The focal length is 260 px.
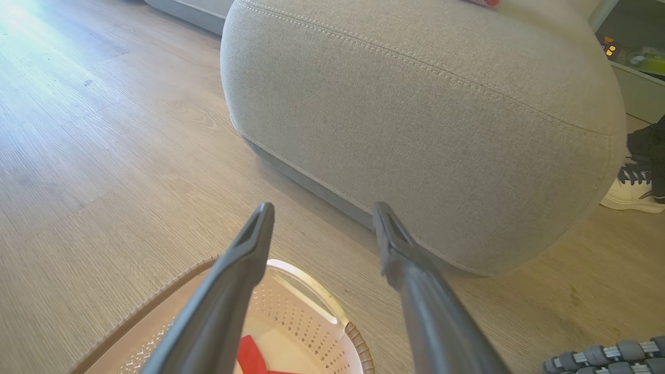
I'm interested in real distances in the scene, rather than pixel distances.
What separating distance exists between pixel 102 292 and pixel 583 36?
2.676 feet

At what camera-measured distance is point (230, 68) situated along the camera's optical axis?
40.0cm

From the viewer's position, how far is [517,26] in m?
0.30

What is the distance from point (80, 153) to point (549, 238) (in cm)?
86.3

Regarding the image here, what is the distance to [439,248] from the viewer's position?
358 millimetres

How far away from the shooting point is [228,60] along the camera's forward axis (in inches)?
15.51

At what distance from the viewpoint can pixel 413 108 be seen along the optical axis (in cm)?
27.8

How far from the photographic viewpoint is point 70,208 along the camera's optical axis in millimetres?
459

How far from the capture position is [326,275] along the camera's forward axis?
1.462ft

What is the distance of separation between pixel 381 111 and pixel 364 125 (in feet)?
0.10

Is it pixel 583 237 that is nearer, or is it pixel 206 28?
pixel 583 237

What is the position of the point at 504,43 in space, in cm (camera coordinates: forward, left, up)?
(26.6, -18.6, 14.6)

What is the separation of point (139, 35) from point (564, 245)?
60.61 inches

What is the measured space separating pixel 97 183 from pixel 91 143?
0.14 metres

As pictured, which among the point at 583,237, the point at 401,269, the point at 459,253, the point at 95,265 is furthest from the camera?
the point at 583,237

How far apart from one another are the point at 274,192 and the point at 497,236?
412 millimetres

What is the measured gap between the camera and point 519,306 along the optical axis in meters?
0.45

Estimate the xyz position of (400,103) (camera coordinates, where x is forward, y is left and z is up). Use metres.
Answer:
(0.283, -0.077, 0.084)

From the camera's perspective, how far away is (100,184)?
506 mm

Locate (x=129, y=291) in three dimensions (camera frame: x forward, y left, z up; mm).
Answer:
(384, 311, -173)

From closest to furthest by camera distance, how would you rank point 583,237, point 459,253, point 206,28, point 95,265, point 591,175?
point 591,175
point 459,253
point 95,265
point 583,237
point 206,28

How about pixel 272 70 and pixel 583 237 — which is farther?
pixel 583 237

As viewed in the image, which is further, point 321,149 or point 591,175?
point 321,149
